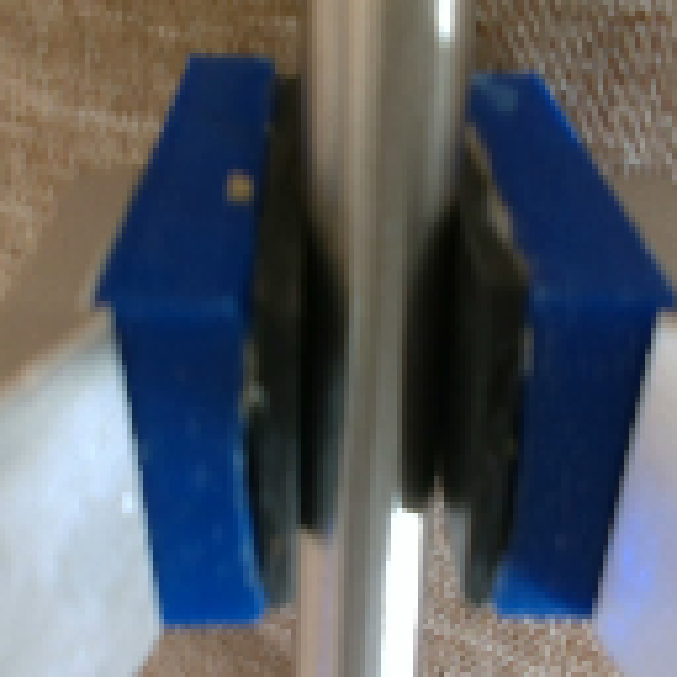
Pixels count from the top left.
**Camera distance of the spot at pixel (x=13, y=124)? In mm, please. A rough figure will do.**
280

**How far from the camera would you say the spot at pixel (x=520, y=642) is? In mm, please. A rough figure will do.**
296

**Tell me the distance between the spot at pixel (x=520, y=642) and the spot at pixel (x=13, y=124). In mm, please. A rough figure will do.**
279

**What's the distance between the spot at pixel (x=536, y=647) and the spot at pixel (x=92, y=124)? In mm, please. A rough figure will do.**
256

